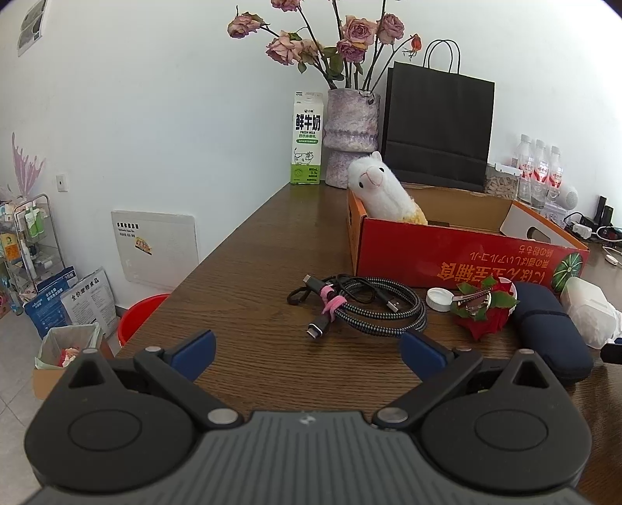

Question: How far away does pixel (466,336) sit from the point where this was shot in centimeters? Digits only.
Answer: 22.5

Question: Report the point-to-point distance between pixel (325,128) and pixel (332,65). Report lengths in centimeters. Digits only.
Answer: 16.3

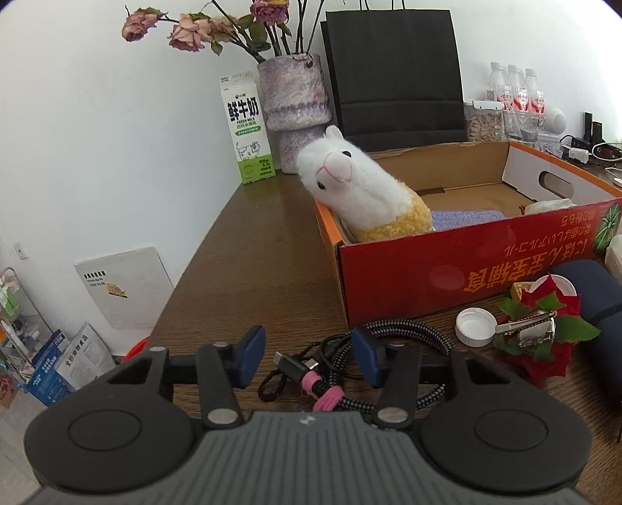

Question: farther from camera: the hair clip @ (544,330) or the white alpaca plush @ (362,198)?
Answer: white alpaca plush

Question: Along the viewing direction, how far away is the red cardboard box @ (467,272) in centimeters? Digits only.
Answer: 17.6

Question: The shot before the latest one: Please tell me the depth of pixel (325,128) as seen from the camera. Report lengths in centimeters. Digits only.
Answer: 64.7

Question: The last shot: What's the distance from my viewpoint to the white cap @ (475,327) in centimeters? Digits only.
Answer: 16.9

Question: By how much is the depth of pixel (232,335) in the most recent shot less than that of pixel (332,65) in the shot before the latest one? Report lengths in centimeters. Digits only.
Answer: 32.6

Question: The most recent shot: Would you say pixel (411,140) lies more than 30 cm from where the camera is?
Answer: Yes.

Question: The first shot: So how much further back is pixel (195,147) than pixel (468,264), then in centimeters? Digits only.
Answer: 54.0

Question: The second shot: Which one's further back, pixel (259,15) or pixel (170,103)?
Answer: pixel (170,103)

